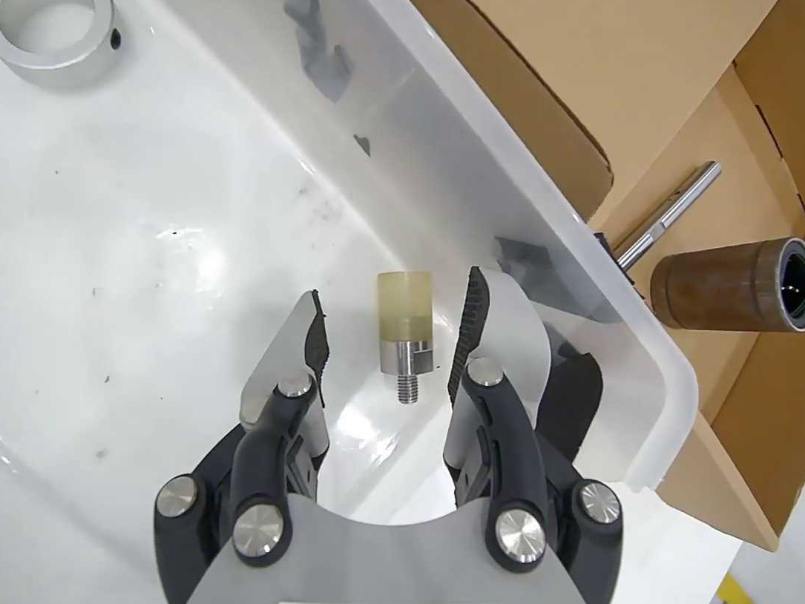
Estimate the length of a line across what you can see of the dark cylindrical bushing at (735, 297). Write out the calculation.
Real size ≈ 5.0 cm
Opposite edges: (735, 245), (735, 331)
Size in pixels = 331 - 245 = 86 px
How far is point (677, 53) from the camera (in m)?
0.166
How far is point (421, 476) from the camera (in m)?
0.184
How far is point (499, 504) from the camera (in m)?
0.065
